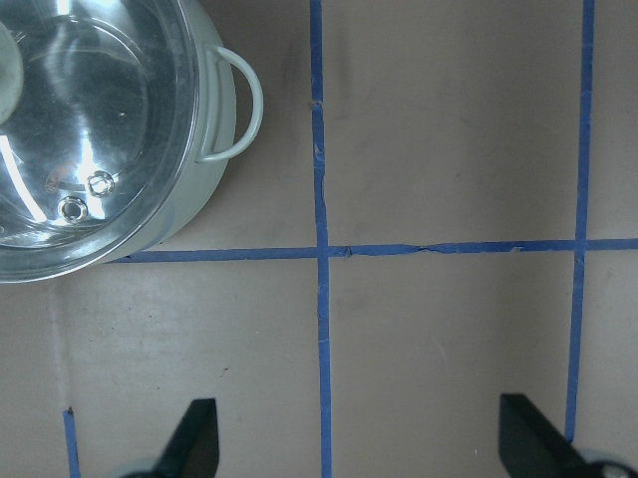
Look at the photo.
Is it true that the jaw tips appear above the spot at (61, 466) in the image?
yes
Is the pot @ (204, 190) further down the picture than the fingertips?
no
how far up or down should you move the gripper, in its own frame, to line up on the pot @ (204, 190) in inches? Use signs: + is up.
2.9
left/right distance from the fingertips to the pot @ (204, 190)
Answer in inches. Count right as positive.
-3.7
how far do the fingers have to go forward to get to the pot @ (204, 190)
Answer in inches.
7.0
